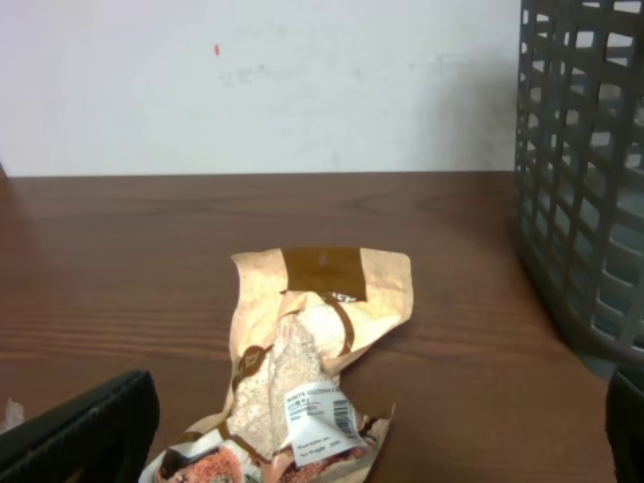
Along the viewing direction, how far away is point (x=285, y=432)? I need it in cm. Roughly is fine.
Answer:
About 24 cm.
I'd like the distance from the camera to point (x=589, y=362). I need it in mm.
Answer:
About 293 mm.
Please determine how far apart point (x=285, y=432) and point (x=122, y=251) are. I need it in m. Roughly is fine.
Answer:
About 0.33 m.
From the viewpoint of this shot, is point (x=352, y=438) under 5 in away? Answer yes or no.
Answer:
No.
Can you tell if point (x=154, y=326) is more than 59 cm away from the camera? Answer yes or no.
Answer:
No.
